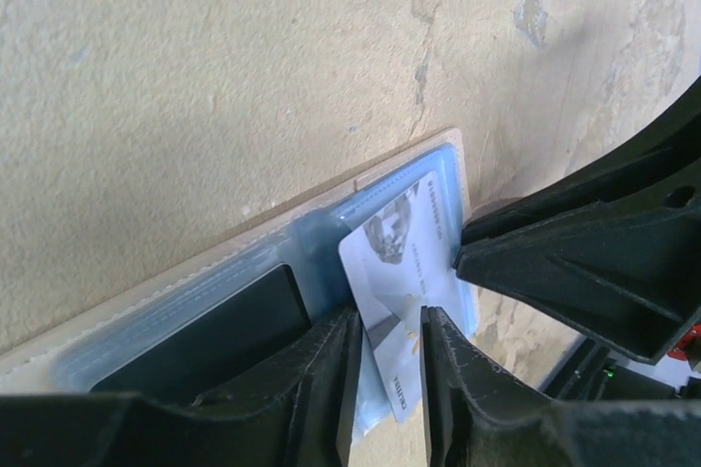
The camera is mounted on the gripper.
Suppose a check flags an error unless the dark credit card at [209, 339] sits left of the gripper from the camera's view. Would the check pass?
=> yes
If a loop walks image rows from top to bottom, which of the dark credit card at [209, 339] or the pale credit card at [407, 254] does it hit last?
=> the dark credit card
Does the left half of the photo contain less or more of the dark credit card at [209, 339] than the right half?
=> more
